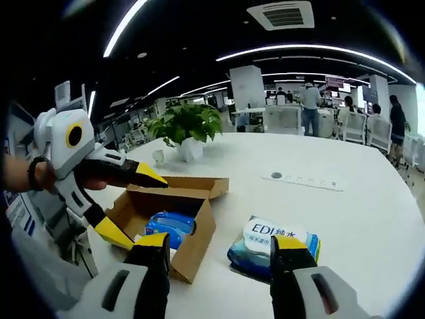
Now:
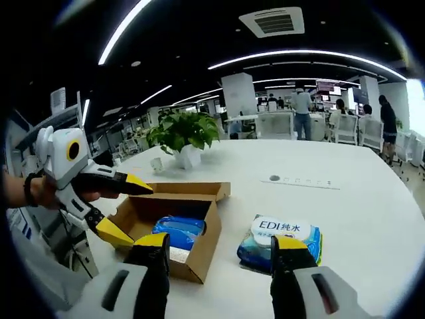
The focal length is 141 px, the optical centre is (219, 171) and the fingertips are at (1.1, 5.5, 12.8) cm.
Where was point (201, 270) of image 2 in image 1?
[188, 270]
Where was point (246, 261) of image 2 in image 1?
[236, 264]
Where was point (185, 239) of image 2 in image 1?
[176, 238]
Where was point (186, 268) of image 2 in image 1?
[171, 269]
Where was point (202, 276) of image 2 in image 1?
[190, 276]
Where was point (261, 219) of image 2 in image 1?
[256, 222]
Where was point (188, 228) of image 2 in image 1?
[180, 226]
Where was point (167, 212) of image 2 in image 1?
[162, 208]
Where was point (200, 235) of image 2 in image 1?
[188, 235]
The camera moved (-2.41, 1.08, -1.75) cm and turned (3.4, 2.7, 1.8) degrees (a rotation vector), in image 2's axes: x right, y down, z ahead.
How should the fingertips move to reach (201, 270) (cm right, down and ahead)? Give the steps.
Match in image 1: (188, 270)
Lens distortion: too large to triangulate
Estimated depth: about 19.7 cm
Right of the camera: about -3.1 cm
Down from the camera: about 17.0 cm
Offset = (right, down, depth) - fingertips = (-3.1, 17.0, 19.7) - (1.1, 5.5, 12.8) = (-4.2, 11.5, 6.9) cm
Would the fingertips close on that exact spot? no
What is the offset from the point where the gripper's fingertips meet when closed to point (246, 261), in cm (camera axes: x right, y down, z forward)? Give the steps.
Match in image 1: (236, 264)
Lens distortion: too large to triangulate
Estimated depth: about 21.9 cm
Right of the camera: about 5.0 cm
Down from the camera: about 16.7 cm
Offset = (right, down, depth) - fingertips = (5.0, 16.7, 21.9) - (1.1, 5.5, 12.8) = (3.9, 11.2, 9.1) cm
Would the fingertips close on that exact spot? no
